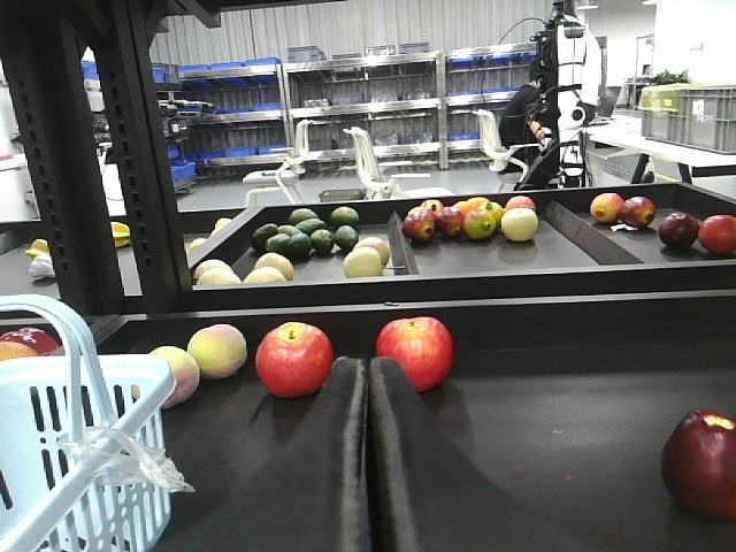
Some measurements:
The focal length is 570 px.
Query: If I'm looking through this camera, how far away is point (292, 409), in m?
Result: That's 0.700 meters.
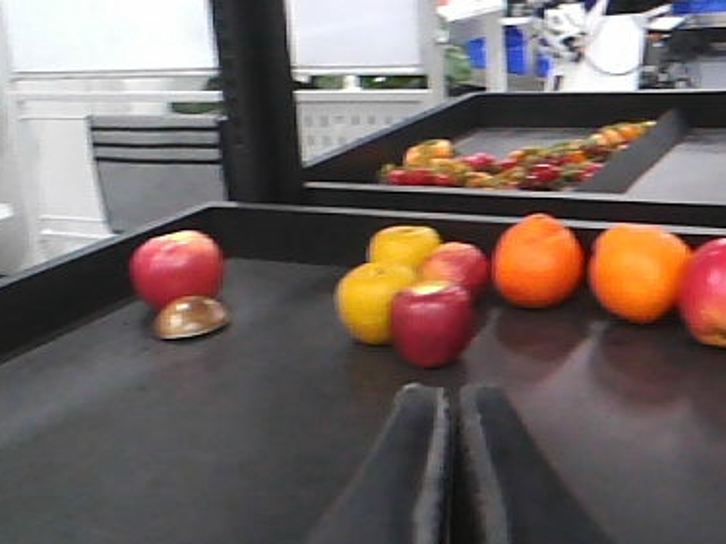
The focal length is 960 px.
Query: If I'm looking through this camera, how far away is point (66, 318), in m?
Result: That's 0.944 meters.
